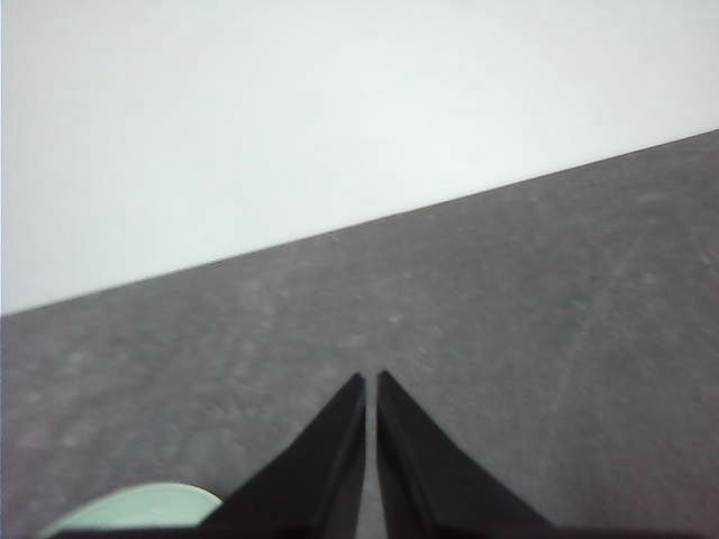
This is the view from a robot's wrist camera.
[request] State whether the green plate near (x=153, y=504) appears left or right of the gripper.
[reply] left
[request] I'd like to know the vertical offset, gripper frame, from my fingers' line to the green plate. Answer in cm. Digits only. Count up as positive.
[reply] -20.6
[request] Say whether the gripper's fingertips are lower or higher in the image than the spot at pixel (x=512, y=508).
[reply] higher
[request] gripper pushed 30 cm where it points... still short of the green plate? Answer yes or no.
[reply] no
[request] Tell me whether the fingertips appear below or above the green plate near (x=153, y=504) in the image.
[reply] above
